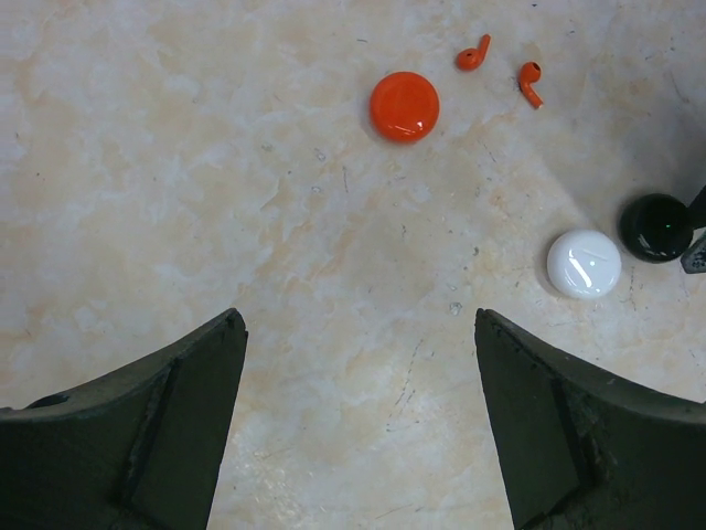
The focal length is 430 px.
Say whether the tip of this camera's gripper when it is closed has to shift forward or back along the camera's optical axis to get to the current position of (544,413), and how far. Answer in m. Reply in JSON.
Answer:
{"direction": "back", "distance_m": 0.056}

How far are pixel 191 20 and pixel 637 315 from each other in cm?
38.9

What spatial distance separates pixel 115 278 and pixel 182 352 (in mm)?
237

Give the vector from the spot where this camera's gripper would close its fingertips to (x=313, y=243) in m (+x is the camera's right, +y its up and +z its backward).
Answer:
(-0.033, 0.035, -0.156)

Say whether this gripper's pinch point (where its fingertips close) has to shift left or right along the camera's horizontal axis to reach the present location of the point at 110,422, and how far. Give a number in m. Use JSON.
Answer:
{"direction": "left", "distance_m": 0.041}

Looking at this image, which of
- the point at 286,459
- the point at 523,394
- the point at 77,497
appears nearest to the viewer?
the point at 77,497

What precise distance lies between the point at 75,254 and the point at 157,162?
0.086 metres

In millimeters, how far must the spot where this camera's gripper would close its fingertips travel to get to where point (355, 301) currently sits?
155

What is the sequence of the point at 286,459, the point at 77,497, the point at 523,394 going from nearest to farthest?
the point at 77,497, the point at 523,394, the point at 286,459

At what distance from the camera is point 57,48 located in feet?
1.011

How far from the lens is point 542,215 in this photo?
1.020 ft

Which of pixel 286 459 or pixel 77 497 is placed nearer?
pixel 77 497

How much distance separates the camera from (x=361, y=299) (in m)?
0.304

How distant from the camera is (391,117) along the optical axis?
11.55 inches

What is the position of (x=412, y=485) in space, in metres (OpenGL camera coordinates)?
(0.037, -0.153, -0.299)

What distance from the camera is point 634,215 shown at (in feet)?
0.973

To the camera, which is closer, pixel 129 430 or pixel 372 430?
pixel 129 430

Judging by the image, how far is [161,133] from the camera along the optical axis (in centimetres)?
30.7

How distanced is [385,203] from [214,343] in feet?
0.692

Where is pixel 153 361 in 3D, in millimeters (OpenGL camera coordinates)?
(-47, -22, -98)

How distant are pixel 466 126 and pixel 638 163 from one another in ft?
0.429

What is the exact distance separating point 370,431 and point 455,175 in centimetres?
19.1

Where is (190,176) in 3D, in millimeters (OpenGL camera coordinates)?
(-120, 64, -306)

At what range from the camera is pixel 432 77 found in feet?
1.031

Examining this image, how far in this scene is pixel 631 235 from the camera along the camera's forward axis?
29.8cm

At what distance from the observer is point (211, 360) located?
0.373ft

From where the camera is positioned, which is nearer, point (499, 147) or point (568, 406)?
point (568, 406)
